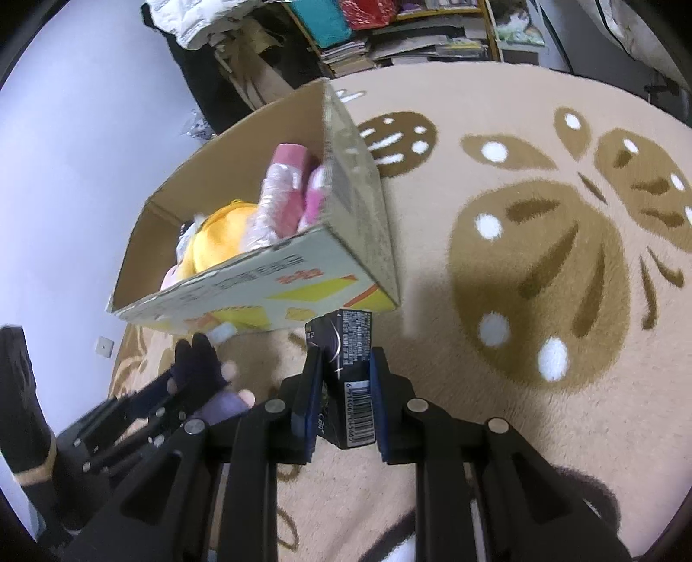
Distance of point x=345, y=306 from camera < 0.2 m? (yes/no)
yes
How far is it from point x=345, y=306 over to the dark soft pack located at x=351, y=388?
0.074 m
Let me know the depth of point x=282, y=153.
0.196 m
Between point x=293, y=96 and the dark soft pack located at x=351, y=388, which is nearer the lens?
the dark soft pack located at x=351, y=388
